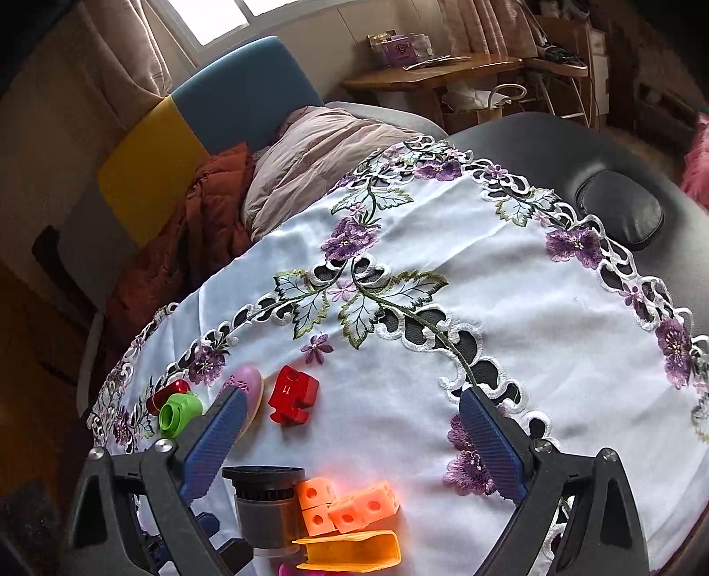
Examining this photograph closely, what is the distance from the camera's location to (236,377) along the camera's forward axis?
0.703 feet

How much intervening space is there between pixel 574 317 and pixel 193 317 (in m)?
0.418

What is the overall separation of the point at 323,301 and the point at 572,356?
21.5cm

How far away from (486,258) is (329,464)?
0.205m

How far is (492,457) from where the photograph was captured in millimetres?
75

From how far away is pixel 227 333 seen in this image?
0.932ft

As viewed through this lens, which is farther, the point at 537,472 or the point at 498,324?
the point at 498,324

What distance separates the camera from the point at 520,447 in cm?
6.6

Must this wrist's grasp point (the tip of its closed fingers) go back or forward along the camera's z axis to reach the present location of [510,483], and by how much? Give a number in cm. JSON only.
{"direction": "back", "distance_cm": 6.9}

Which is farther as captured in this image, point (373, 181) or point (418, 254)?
point (373, 181)

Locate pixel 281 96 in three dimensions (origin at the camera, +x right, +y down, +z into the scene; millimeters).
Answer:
(-214, -639, 609)

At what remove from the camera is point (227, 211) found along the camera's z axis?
0.503 m

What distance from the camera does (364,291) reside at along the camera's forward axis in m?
0.243

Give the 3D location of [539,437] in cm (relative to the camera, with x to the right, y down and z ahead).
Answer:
(11.6, 8.0, 12.7)

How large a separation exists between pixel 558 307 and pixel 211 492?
334 mm

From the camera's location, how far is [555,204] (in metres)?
0.207

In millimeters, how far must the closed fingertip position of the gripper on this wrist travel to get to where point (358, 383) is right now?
74

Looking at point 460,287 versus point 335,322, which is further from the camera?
point 335,322

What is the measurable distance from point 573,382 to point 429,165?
0.295m

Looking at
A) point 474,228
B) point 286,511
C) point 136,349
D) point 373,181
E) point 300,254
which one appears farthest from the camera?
point 136,349

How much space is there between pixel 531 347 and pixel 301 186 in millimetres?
410

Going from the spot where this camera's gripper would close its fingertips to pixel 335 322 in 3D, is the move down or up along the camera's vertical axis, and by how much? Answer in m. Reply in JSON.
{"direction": "up", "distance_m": 0.026}

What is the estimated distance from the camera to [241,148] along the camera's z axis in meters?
0.563

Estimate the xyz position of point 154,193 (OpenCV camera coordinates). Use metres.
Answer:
(-0.616, -0.363, 0.623)

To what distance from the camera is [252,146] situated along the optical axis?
666 mm

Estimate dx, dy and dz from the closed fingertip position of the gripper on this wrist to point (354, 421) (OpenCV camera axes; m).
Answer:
(0.000, 0.044, 0.056)

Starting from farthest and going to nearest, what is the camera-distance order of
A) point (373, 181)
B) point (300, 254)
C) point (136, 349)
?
point (136, 349) → point (373, 181) → point (300, 254)
